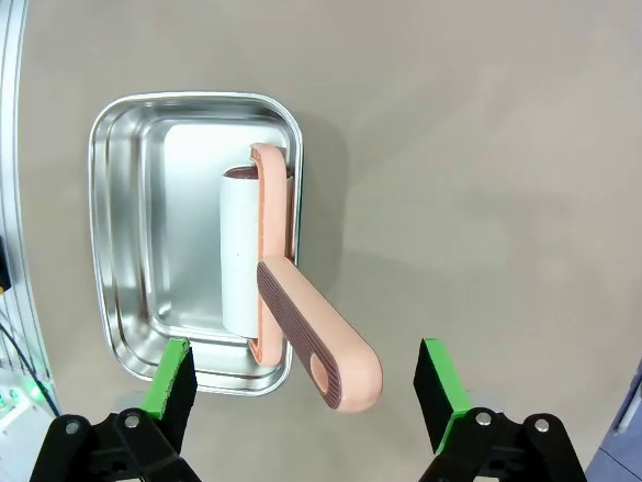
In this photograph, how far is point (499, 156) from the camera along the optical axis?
9.93 inches

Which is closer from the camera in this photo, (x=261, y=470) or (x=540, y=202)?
(x=540, y=202)

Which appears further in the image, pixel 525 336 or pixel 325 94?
pixel 525 336

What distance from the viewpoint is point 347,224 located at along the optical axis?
0.879ft

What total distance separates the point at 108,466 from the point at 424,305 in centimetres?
24.0

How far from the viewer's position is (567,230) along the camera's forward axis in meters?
0.264

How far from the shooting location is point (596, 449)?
1.068 ft

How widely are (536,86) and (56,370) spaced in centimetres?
47.6

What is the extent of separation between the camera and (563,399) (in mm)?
306

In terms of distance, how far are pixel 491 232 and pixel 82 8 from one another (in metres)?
0.349

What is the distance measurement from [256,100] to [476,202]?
0.162 m

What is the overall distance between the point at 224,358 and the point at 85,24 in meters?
0.274

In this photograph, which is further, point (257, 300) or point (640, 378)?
point (640, 378)

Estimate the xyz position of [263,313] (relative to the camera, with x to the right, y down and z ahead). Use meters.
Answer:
(-0.032, 0.041, 0.223)

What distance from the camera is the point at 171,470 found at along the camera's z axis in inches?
2.86

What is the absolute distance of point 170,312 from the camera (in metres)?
0.288

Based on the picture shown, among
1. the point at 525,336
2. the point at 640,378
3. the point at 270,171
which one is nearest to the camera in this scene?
the point at 270,171

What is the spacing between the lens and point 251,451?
325mm

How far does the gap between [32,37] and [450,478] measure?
1.235 ft

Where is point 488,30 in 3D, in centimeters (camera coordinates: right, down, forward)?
(11.5, -14.4, 22.9)

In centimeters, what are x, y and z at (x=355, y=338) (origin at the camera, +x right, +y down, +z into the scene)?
(1.1, 3.3, 13.0)

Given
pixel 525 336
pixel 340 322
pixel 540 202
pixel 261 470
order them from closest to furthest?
pixel 340 322 < pixel 540 202 < pixel 525 336 < pixel 261 470

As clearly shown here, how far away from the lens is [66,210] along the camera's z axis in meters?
0.270
